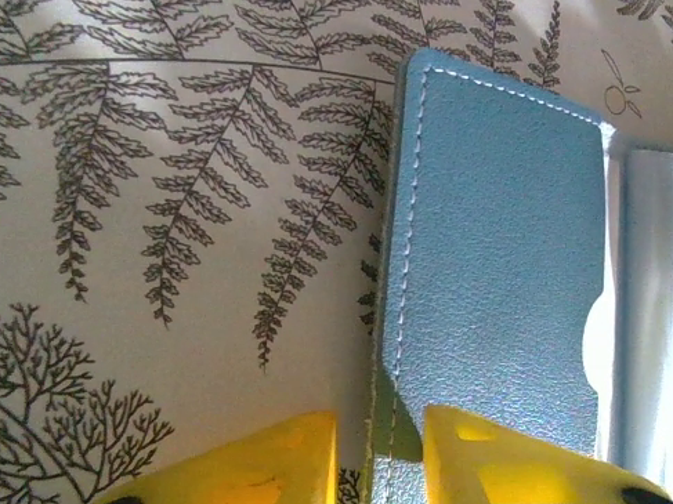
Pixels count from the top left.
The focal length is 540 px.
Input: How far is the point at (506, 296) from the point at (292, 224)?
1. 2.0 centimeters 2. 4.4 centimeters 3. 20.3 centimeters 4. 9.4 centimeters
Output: 2
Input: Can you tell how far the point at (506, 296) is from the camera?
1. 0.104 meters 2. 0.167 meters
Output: 1
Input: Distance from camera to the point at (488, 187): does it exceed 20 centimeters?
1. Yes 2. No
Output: 2
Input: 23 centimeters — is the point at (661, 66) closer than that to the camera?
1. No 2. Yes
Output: 2
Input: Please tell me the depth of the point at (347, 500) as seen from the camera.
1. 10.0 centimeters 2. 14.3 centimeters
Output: 1
